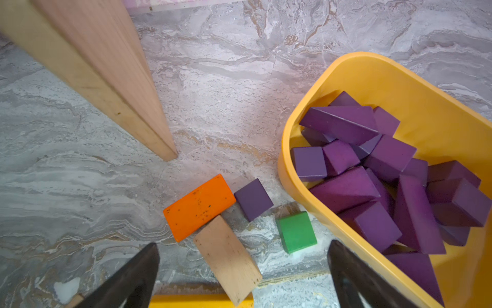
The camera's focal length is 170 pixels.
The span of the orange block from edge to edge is 29 millimetres.
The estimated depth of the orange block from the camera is 154 millimetres.
